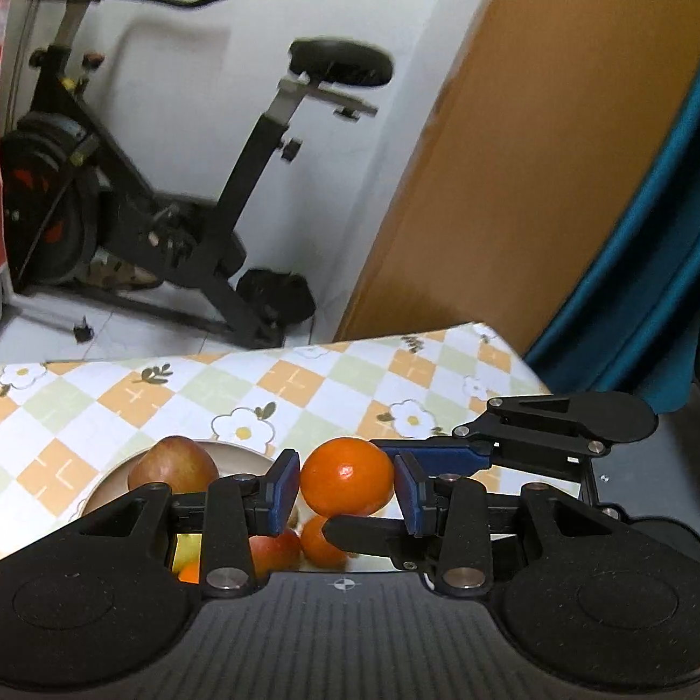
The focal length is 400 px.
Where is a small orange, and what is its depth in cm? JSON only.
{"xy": [345, 477], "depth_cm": 14.9}
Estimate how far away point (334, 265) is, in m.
1.205
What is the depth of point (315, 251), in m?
1.192
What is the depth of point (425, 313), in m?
0.609
